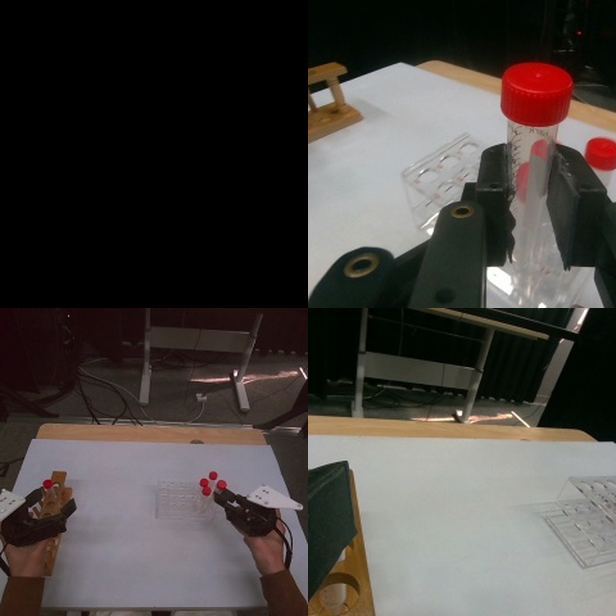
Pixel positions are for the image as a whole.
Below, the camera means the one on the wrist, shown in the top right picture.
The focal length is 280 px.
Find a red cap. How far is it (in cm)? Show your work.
Position in the image: (535, 94)
Edge pixels: (500, 94), (571, 94)
Size in pixels = 571 - 500 = 71 px
Physical size ≈ 1.7 cm
Depth = focal length · physical size / size in pixels = 280 · 1.7 / 71 = 6.7 cm
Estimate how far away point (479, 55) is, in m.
1.698
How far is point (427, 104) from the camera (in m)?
0.479
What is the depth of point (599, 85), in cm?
201.4
